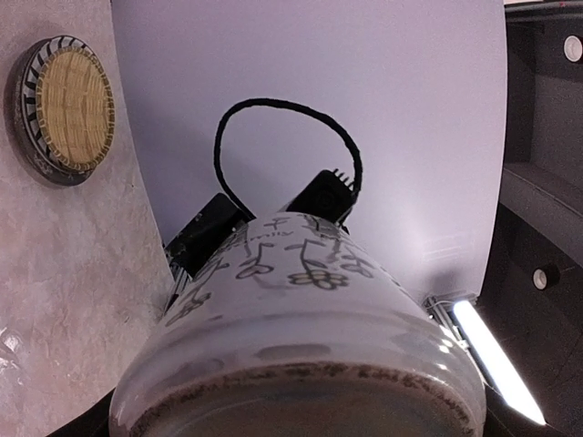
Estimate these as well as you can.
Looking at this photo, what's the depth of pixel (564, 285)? 242.7 centimetres
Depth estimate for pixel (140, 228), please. 61.9 centimetres
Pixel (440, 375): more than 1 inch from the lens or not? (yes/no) yes
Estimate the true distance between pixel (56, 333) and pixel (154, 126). 50.7 centimetres
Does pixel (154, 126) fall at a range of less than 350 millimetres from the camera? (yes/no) no
